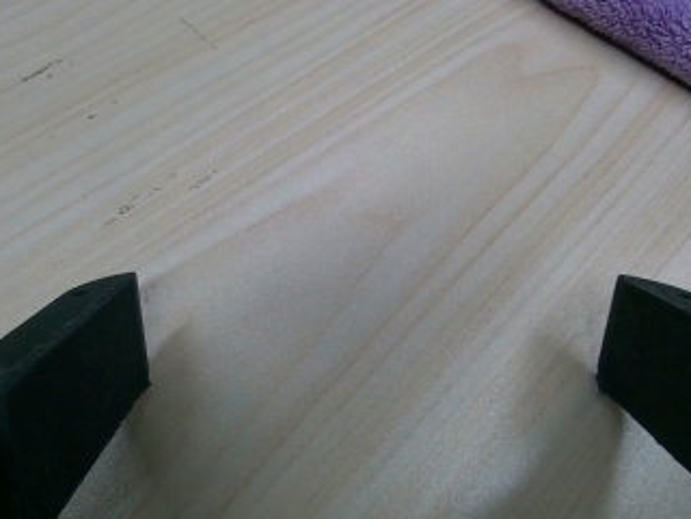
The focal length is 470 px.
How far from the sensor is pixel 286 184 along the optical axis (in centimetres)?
12.0

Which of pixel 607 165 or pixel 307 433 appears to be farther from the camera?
pixel 607 165

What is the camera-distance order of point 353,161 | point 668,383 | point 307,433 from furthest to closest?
point 353,161
point 307,433
point 668,383

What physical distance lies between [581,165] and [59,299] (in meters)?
0.124

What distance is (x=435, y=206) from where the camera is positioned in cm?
11.8

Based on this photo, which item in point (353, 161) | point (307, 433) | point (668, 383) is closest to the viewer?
point (668, 383)

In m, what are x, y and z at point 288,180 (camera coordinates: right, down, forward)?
(-0.015, -0.020, 0.120)

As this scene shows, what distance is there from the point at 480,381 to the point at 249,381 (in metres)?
0.048

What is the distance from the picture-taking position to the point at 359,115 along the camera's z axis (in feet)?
0.429

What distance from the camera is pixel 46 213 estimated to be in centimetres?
11.4

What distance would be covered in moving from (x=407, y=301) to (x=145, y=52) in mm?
110

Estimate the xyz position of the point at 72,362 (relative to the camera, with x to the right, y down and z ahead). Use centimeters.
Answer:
(-3.9, 1.5, 6.5)

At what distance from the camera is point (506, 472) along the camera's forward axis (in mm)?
91

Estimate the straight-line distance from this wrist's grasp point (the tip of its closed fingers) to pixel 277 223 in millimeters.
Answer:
28

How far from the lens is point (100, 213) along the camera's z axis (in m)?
0.114

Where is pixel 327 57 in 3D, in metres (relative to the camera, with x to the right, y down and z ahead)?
(-0.006, -0.061, 0.141)

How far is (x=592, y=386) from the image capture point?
0.099 metres

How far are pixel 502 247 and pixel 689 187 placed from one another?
0.054 m

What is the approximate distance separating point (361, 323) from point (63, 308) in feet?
0.190

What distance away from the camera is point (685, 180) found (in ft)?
0.405

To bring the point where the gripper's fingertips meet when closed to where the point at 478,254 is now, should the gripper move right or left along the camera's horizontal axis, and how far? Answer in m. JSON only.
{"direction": "right", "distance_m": 0.025}

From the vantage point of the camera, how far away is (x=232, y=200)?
4.61 inches

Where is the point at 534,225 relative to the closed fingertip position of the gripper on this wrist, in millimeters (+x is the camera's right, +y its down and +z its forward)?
(40, -16, 2)

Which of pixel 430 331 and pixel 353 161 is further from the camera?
pixel 353 161

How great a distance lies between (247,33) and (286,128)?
42 millimetres

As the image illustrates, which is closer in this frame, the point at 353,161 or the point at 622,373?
the point at 622,373

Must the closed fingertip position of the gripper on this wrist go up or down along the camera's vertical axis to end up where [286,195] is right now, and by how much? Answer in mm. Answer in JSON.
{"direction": "up", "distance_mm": 24}
